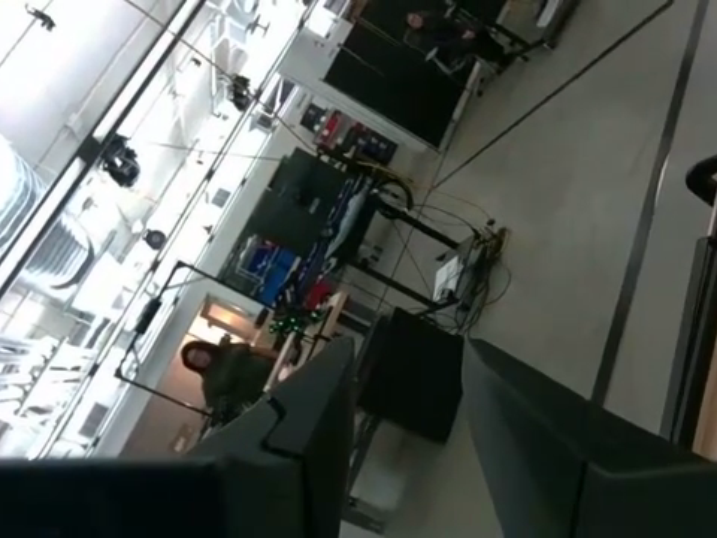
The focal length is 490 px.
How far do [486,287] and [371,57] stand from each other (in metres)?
2.905

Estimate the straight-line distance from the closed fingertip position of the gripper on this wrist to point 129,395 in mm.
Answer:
4728

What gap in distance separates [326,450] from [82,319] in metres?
4.828

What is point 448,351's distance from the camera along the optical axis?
9.269ft

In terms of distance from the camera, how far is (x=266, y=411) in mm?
70

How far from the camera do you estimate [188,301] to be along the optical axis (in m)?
4.328

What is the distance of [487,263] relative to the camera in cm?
316.5

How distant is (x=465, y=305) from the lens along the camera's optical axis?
3113 mm

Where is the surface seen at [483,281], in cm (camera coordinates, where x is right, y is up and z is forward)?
(81.3, -8.3, 313.4)

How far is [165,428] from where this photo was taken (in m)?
4.022

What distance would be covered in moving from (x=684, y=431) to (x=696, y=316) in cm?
15.4

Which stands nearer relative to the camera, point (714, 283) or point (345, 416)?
point (345, 416)

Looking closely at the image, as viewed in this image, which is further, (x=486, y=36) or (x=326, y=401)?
(x=486, y=36)

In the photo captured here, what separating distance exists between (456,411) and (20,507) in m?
2.890

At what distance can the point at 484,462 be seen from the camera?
8.9 centimetres

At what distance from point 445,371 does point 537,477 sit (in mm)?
2825

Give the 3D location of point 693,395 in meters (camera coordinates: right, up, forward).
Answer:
(0.383, -0.144, 0.539)

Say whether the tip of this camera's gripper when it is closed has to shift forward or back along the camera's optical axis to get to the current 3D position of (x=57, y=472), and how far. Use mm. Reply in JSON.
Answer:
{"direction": "back", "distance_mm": 74}

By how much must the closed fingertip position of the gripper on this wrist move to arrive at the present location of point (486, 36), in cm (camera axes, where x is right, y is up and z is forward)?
(115.0, 212.9, 426.2)

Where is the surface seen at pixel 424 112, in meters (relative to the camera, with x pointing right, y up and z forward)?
(0.672, 1.570, 4.866)

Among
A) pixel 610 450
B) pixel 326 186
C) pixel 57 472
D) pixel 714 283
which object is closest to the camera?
pixel 57 472

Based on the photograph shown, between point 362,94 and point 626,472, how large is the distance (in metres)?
5.096

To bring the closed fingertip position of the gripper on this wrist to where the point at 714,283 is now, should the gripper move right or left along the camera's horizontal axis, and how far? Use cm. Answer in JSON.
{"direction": "right", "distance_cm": 43.8}

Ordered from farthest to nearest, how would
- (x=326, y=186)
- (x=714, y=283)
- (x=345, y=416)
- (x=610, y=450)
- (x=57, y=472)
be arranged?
(x=326, y=186) → (x=714, y=283) → (x=345, y=416) → (x=610, y=450) → (x=57, y=472)

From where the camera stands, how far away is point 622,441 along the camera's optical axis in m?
0.060

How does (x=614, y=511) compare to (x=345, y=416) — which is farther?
(x=345, y=416)

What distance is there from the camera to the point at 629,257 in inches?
79.54
